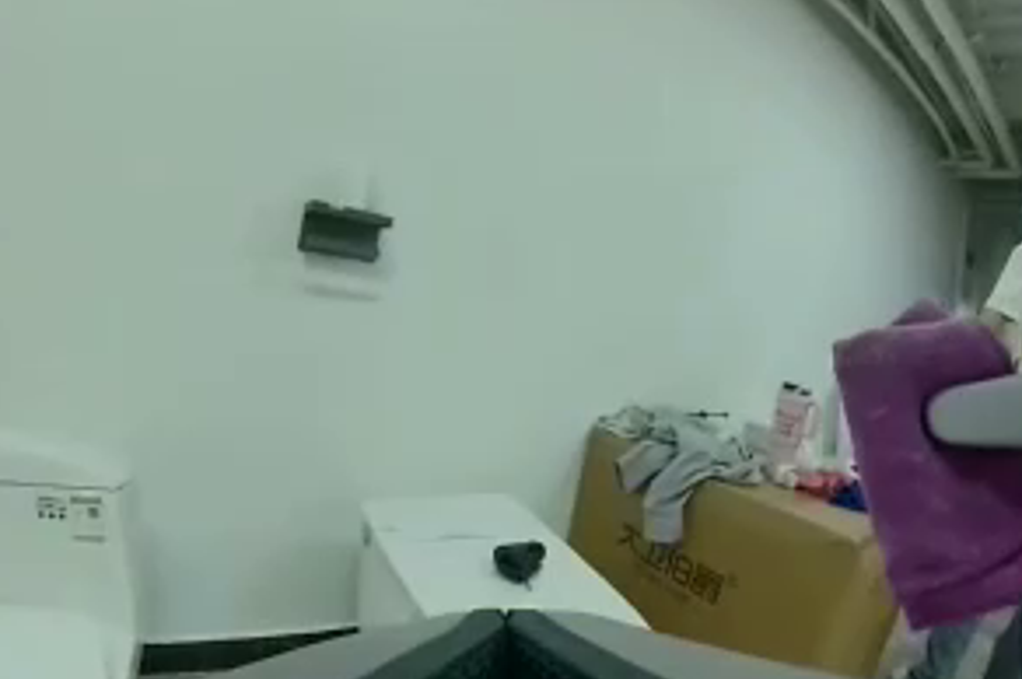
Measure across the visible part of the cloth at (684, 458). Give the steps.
Physical size ≈ 29.8 cm
Edges: (623, 489), (730, 436)
Size in the image = √((730 - 623)² + (489 - 436)²) = 119 px
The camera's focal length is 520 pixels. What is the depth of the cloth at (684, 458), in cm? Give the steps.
Depth = focal length × physical size / size in the image = 520 × 29.8 / 119 = 130.2 cm
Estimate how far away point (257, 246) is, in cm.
98.5
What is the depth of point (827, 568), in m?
0.897
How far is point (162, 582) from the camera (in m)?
0.978
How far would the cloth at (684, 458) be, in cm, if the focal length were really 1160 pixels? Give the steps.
Depth = focal length × physical size / size in the image = 1160 × 29.8 / 119 = 290.5 cm
